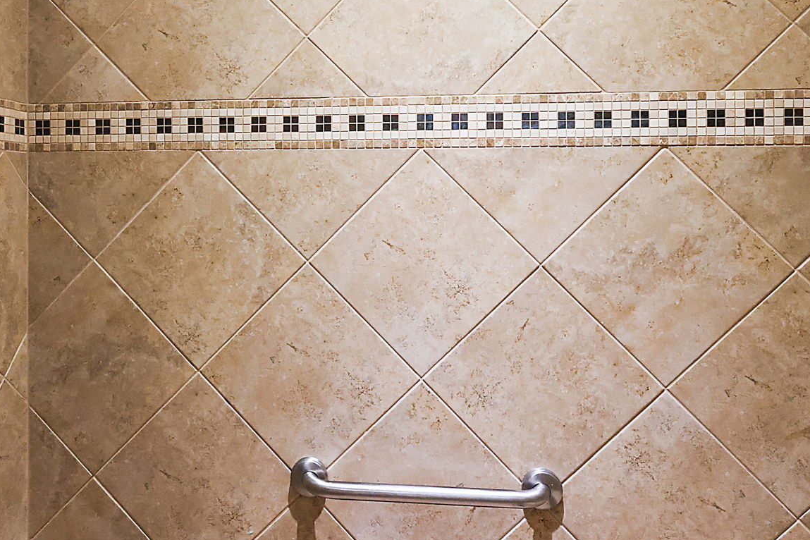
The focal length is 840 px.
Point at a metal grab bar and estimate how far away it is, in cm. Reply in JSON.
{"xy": [403, 492], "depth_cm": 138.7}
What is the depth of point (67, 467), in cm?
154.2
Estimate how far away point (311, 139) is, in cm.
149.7
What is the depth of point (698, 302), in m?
1.412
